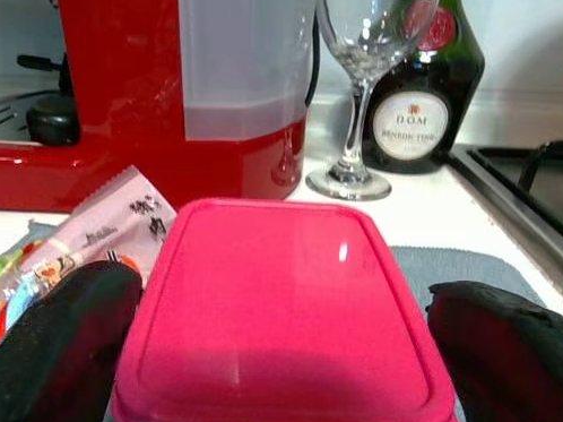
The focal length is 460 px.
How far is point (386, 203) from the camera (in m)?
0.324
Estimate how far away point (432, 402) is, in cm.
7.3
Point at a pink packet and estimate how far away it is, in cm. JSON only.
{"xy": [127, 218], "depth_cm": 16.8}
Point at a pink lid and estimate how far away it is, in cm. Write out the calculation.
Position in the image: (279, 344)
Opposite edges: (132, 325), (430, 338)
Apparent size = √((430 − 132)² + (338 − 325)²) = 298 px
True size ≈ 5.6 cm
Distance from the camera = focal length × true size / apparent size = 460 × 5.6 / 298 = 8.6 cm
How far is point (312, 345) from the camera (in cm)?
8.5
